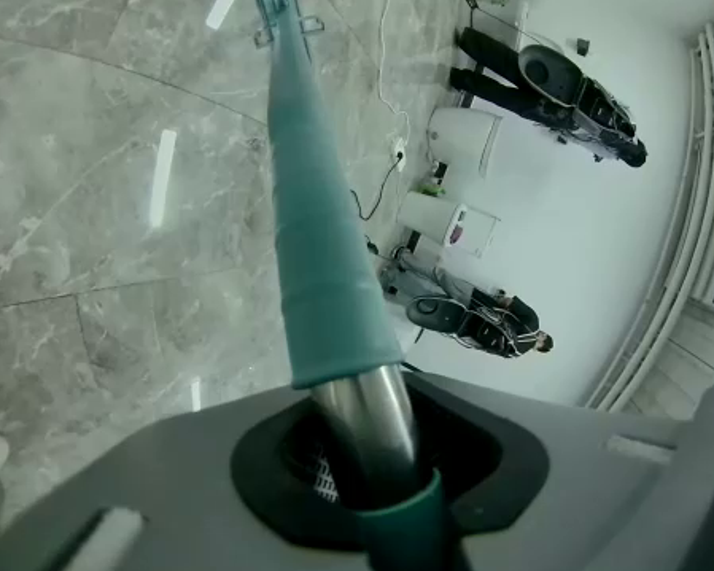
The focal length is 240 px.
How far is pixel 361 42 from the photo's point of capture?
1.850 ft

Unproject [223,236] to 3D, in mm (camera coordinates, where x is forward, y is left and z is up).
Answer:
(585, 352, 122)

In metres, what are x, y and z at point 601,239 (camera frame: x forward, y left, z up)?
(1.675, -2.448, 0.403)

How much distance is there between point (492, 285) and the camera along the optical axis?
215.5 centimetres

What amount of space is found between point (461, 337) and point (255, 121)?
1823 mm

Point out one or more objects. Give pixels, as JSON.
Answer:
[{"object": "teal sleeve", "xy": [315, 236]}]

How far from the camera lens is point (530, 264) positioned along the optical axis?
1996mm

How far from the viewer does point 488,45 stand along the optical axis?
1.01 metres

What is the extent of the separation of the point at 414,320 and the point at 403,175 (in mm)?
1091

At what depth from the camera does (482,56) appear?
1094mm

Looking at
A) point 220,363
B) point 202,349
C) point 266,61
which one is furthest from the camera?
point 220,363

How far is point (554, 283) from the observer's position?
193.7cm

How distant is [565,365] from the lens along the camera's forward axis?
78.28 inches

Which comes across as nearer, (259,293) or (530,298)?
(259,293)

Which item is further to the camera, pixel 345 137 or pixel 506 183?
pixel 506 183

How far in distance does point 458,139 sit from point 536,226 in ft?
4.16

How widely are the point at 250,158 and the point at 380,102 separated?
2.169 feet

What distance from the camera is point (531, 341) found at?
5.127 ft
